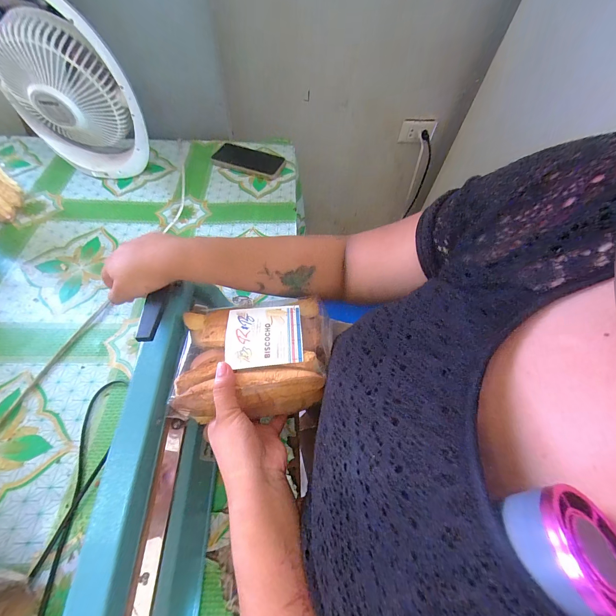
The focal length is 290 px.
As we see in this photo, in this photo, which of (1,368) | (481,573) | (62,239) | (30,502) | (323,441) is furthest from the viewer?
(62,239)

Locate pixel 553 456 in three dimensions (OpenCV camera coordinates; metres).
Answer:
(0.112, 0.068, 0.132)

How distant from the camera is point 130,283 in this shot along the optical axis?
29.5 centimetres

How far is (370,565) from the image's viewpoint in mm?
164

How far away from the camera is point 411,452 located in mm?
150

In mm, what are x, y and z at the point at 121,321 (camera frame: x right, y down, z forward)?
(-295, 21, 457)

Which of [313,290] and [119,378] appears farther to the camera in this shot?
[119,378]

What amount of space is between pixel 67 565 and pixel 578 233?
0.528m

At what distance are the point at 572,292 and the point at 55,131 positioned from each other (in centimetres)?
83.9

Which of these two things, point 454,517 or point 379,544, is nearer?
point 454,517

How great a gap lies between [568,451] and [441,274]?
12.5 cm

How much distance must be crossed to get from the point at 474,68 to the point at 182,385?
3.731 feet

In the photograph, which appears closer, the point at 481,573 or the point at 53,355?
the point at 481,573

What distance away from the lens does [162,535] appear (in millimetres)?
269

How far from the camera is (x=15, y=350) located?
424 mm

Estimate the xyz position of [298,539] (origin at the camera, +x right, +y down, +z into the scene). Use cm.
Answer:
(-0.7, 17.2, 21.4)

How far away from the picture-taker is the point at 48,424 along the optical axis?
37.8 centimetres

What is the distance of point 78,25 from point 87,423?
57.8cm

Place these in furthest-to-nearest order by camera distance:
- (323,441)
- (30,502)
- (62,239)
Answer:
(62,239) > (30,502) > (323,441)

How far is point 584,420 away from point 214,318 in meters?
0.292

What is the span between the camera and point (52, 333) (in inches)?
17.47

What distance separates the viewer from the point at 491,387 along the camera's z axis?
16.2 cm

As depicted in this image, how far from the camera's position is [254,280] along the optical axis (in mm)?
318
